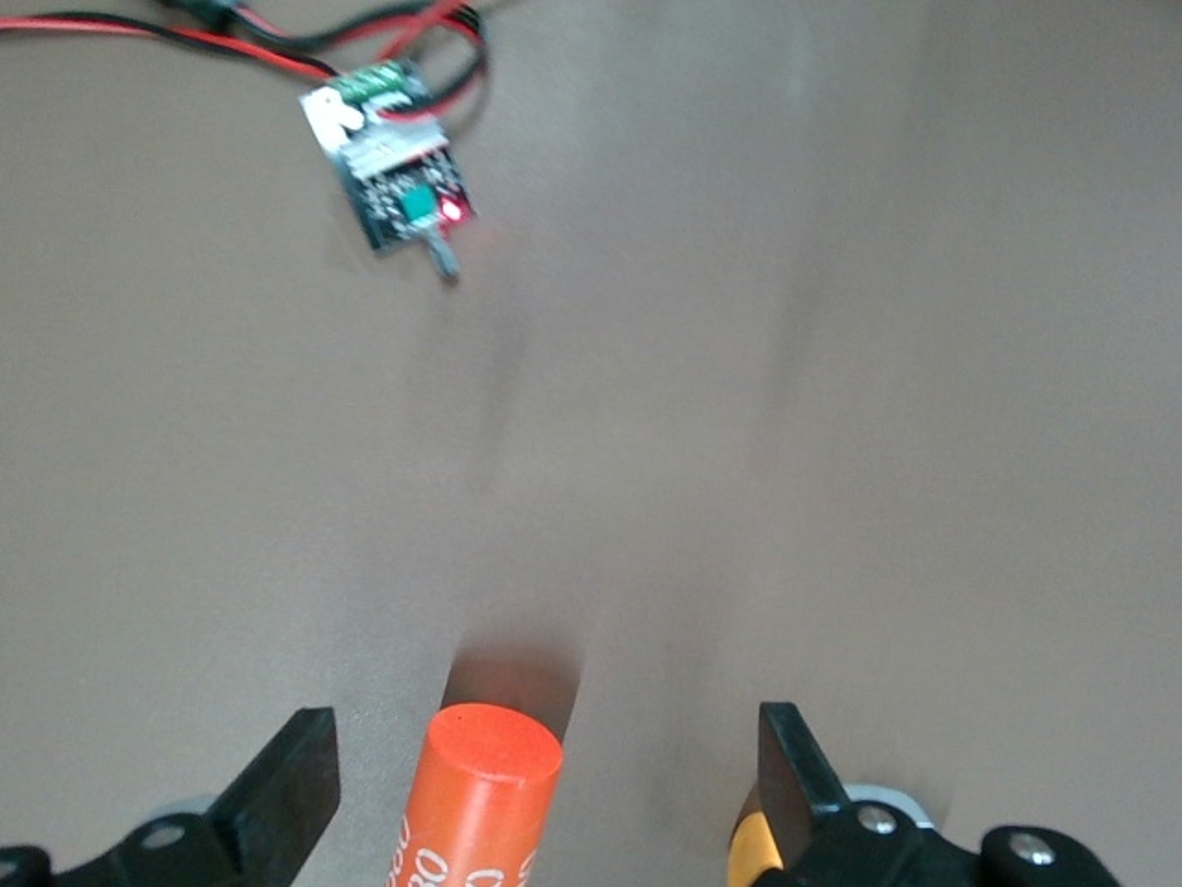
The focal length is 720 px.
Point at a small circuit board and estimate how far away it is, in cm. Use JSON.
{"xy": [396, 165], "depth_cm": 22.2}
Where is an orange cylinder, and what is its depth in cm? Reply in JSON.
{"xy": [490, 762], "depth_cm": 22.2}
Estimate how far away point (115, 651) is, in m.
0.240
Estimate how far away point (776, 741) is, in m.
0.134
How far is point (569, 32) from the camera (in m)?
0.230
